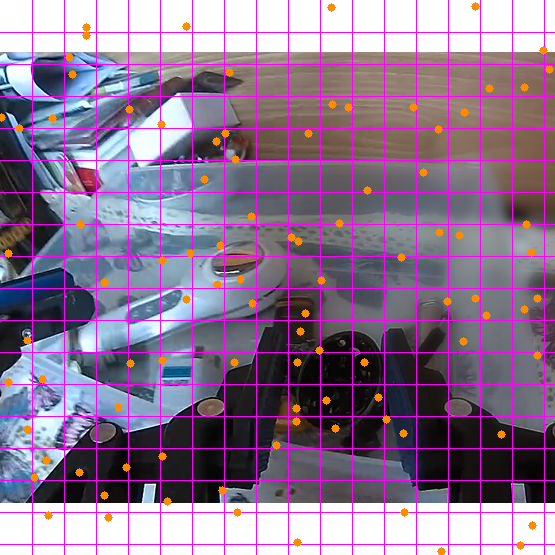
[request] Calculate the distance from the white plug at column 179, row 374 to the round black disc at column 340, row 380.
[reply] About 3.0 inches.
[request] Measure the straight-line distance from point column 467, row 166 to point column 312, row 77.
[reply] About 6.2 inches.
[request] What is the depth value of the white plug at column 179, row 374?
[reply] About 6.1 inches.
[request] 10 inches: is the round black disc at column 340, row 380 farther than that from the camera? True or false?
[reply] False.
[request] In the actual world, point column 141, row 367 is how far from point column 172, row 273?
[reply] About 3.2 inches.
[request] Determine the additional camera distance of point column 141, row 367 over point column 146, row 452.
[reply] About 5.3 inches.
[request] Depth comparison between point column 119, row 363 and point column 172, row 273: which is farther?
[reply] Point column 172, row 273.
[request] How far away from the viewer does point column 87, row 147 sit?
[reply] About 10.4 inches.
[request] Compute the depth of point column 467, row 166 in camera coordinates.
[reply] About 6.5 inches.
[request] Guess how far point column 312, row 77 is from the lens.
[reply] About 10.2 inches.
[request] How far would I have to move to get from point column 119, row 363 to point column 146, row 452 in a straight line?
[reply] About 6.2 inches.
